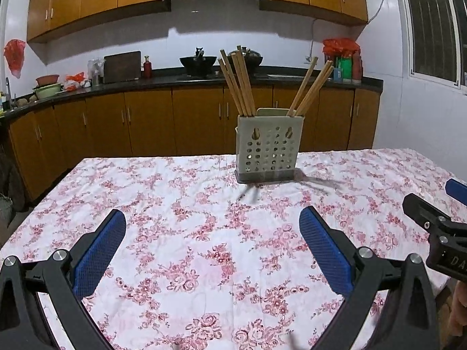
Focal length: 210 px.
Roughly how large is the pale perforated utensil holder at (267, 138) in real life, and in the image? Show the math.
Actual size ≈ 15.5 cm
Edges: (269, 181), (270, 108)
Size in pixels = √((270 − 269)² + (181 − 108)²) = 73 px
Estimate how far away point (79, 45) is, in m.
1.761
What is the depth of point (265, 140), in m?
0.393
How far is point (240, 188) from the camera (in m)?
0.410
